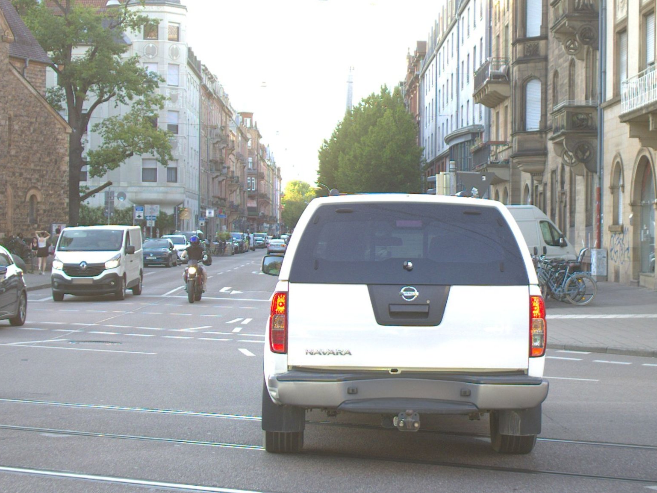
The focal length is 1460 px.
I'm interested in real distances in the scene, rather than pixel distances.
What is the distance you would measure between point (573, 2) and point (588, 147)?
484 centimetres

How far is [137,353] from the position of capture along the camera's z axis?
20067 mm

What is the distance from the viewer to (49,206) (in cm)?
7388

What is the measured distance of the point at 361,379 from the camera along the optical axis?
8.77 m

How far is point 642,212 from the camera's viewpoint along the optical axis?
40.8 meters

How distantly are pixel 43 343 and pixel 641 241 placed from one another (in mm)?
23394

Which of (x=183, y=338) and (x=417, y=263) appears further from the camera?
(x=183, y=338)

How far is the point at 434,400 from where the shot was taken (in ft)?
28.7

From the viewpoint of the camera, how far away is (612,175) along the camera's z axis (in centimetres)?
4499

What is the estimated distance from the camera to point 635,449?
10.9 metres

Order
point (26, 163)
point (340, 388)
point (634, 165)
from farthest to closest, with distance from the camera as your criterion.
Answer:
point (26, 163), point (634, 165), point (340, 388)

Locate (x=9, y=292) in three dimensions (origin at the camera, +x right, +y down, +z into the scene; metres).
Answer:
(-5.11, 0.73, 23.54)

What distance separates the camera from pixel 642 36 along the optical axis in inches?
1625

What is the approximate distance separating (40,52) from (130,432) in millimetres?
68975

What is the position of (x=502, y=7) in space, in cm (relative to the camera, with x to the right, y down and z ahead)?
(936, -1271, 7847)

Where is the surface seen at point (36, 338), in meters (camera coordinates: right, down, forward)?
(-4.52, 1.42, 22.70)

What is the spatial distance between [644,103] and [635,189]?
4871 mm

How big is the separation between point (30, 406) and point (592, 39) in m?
35.1

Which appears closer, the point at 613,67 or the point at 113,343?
the point at 113,343

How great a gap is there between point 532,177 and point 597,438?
5269cm

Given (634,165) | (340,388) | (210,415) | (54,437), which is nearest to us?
(340,388)

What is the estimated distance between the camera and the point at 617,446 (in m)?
11.0

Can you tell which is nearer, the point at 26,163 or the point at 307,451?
the point at 307,451
